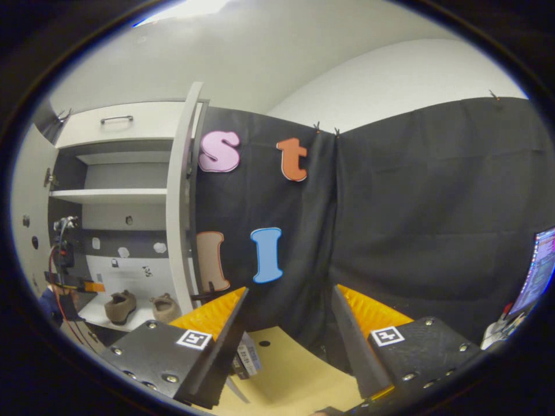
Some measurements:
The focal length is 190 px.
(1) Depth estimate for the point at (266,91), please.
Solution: about 1731 millimeters
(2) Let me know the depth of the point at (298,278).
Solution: about 850 millimeters
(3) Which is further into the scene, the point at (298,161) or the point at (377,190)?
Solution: the point at (298,161)
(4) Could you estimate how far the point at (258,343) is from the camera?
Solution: about 573 millimeters
